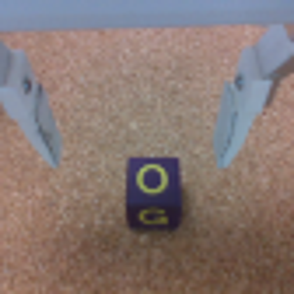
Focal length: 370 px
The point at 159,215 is 2.1 cm above the table.
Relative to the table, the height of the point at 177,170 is 3.3 cm.
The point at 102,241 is 0.0 cm above the table.
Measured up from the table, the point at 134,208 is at 3.0 cm.
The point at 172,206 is 3.2 cm above the table.
